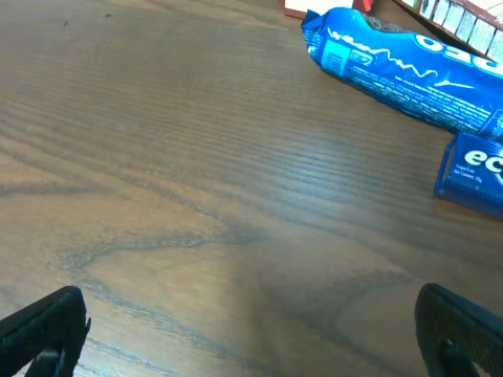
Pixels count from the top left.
### How far vertically does the blue Oreo pack at (468,94) sit from the gripper's forward line, in the gripper's own frame?
Aligning the fingers with the blue Oreo pack at (468,94), as seen in the wrist camera, takes a vertical move of 3.9 centimetres up.

### How far left or right of the fingertips is the blue Oreo pack at (468,94)?
In the left-right direction, the blue Oreo pack at (468,94) is displaced from the claw by 12.8 centimetres to the right.

### How far must the jaws travel forward to reach the level of the blue Oreo pack at (468,94)?
The remaining forward travel before the fingers are even with the blue Oreo pack at (468,94) is 12.8 centimetres.

